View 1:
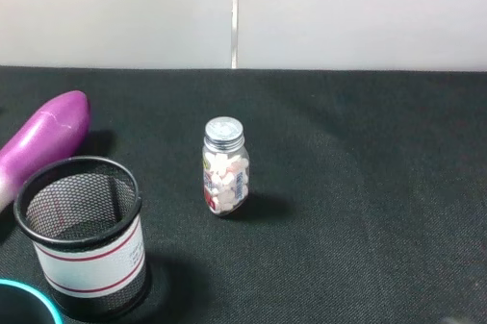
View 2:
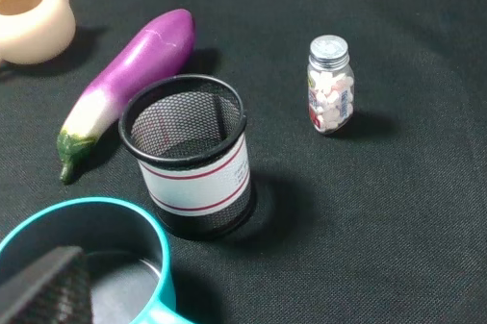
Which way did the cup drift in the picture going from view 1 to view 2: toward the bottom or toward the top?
toward the top
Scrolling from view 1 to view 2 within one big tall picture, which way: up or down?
down
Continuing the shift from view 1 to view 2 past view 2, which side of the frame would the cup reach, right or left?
right
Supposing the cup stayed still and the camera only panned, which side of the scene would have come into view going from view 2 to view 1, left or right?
right
